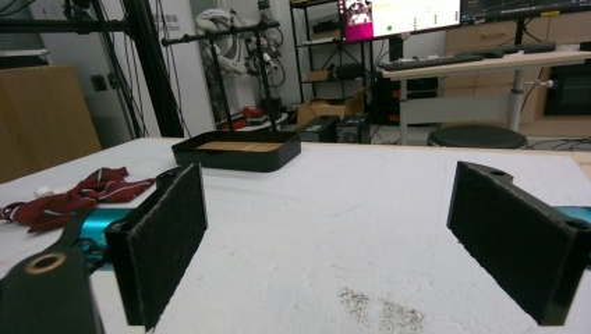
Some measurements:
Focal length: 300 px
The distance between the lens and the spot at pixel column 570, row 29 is 185 cm.
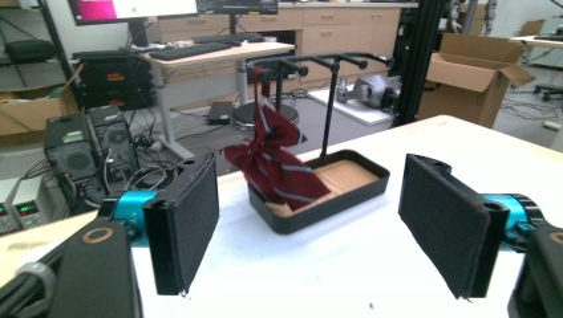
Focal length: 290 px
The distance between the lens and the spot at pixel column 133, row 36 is 152 cm.
